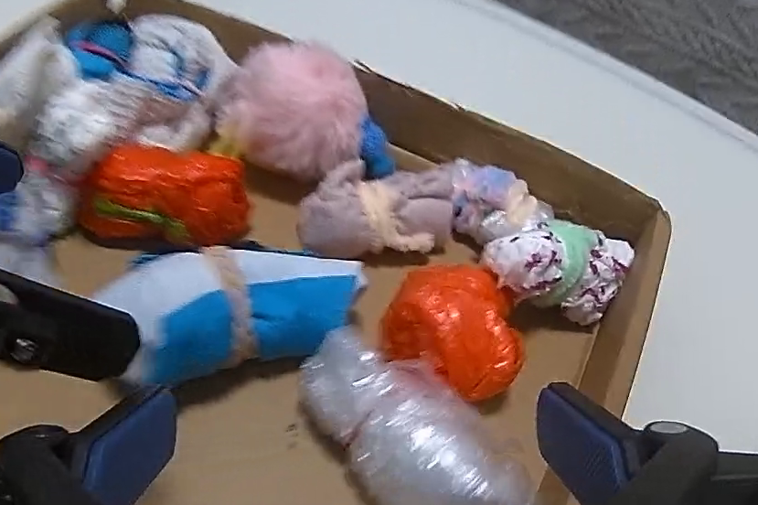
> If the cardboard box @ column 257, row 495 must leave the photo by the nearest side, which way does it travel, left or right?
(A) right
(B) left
(B) left
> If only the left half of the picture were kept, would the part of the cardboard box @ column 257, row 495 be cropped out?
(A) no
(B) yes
(A) no
